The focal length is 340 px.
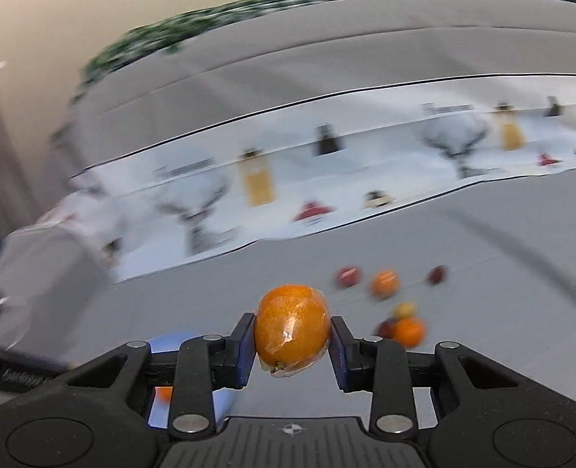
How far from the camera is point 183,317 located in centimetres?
53.5

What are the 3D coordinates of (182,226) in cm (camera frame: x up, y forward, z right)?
(1.7, 74.6, -23.3)

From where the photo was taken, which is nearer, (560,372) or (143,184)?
(560,372)

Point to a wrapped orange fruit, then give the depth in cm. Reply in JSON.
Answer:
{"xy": [292, 325], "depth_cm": 12.2}

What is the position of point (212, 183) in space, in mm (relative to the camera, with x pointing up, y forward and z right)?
(113, 753, -168)

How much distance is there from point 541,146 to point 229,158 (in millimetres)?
759

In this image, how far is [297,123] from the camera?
27.77 inches

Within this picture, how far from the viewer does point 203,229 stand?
0.74m

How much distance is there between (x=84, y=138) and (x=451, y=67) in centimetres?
86.6

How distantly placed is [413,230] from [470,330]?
0.24m

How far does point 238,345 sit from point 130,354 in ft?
0.11

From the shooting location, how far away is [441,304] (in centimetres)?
42.5

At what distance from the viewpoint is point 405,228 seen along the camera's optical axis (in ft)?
1.94

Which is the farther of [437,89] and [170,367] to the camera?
[437,89]

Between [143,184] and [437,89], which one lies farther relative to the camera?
[143,184]

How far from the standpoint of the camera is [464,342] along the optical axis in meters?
0.36

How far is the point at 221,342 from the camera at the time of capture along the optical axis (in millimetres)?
103

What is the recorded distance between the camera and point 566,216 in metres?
0.48
